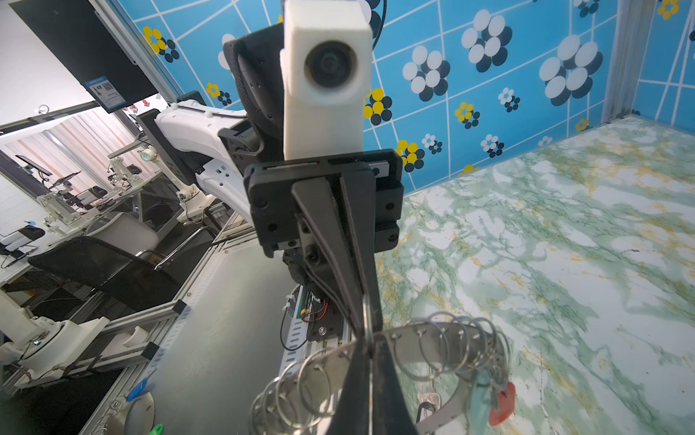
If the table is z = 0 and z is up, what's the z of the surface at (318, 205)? It's 32 cm up.
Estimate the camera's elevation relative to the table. It's 37 cm up.
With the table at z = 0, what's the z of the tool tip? The drop is 29 cm.
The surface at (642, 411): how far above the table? It's 0 cm up.
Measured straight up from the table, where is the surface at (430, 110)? It's 16 cm up.
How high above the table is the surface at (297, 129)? It's 35 cm up.
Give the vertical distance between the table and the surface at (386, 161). It's 30 cm up.
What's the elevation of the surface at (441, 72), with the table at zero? It's 23 cm up.
